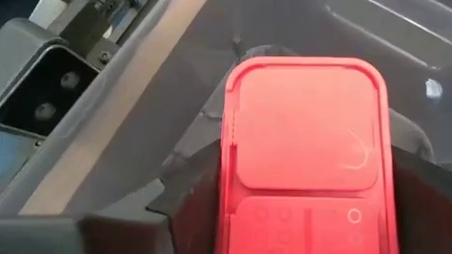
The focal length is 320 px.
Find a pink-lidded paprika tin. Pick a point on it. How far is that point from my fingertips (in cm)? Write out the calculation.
Where the fingertips would meet: at (301, 152), depth ≈ 10.9 cm
Pink-lidded paprika tin: at (306, 142), depth ≈ 8.6 cm
Forward = object depth − fingertip depth = 8.6 − 10.9 = -2.3 cm
Right of the fingertips ≈ -0.1 cm
Down from the fingertips ≈ -0.7 cm
Total distance = √(forward² + right² + down²) = √((-2.3)² + (-0.1)² + (-0.7)²) = 2.4 cm
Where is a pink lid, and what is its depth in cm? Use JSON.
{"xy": [242, 213], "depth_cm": 8.2}
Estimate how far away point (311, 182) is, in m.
0.083
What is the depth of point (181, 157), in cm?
16.9
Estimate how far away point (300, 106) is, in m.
0.089
